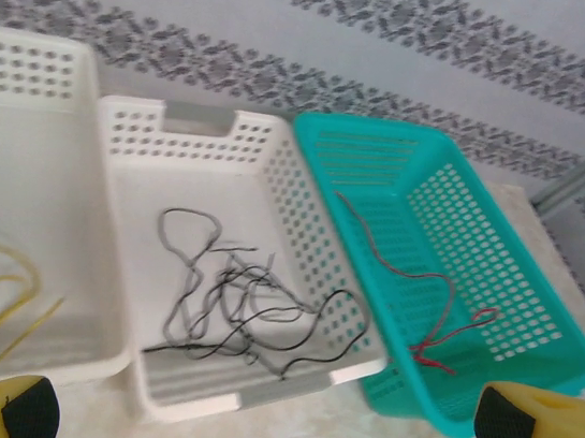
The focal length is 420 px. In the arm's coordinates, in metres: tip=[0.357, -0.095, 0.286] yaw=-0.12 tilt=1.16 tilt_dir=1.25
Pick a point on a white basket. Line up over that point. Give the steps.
White basket: at (246, 175)
Going straight down, the gripper lands: below the picture
Gap right in the picture ≈ 0.086 m
Gap up in the picture ≈ 0.360 m
Picture right, in the arm's axes = (cos(yaw), sin(yaw)) = (cos(-0.12), sin(-0.12)) = (0.993, -0.120)
Picture up, in the arm's axes = (-sin(yaw), cos(yaw)) = (0.120, 0.993)
Move = gap right × picture right + gap up × picture up = 0.086 × (0.993, -0.120) + 0.360 × (0.120, 0.993) = (0.129, 0.347) m
Goal = tip + move = (0.357, -0.095) + (0.129, 0.347) = (0.486, 0.252) m
Length of the move = √(0.129² + 0.347²) = 0.370 m
Already lined up (within 0.02 m)? 0.370 ≥ 0.02, so no
